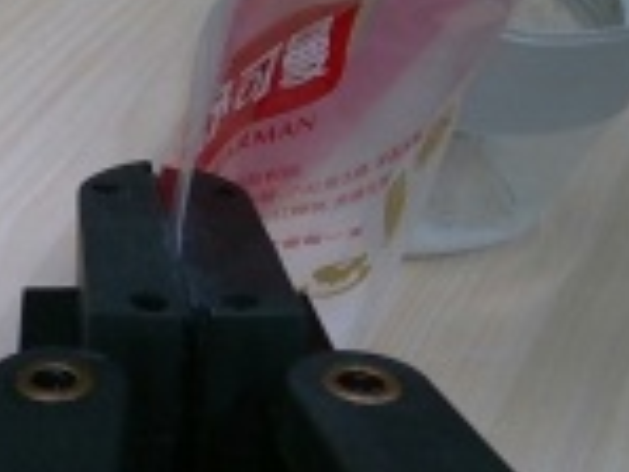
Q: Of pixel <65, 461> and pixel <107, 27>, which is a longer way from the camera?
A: pixel <107, 27>
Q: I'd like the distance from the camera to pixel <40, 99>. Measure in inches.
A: around 12.9 inches
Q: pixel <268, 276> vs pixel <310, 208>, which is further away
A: pixel <310, 208>
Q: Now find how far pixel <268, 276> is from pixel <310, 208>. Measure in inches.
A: around 2.2 inches
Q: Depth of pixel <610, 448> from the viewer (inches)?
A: around 11.9 inches
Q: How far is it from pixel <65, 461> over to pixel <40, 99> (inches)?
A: around 11.2 inches
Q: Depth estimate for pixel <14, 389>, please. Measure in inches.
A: around 2.8 inches
